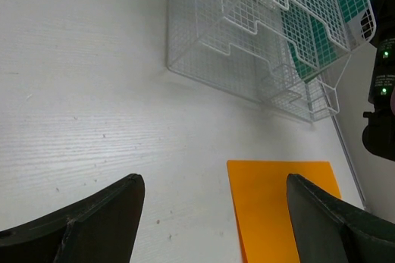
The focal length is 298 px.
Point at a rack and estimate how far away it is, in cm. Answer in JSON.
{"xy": [239, 52], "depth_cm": 63.3}
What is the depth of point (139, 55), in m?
0.468
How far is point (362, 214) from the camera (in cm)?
9.2
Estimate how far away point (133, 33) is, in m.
0.475
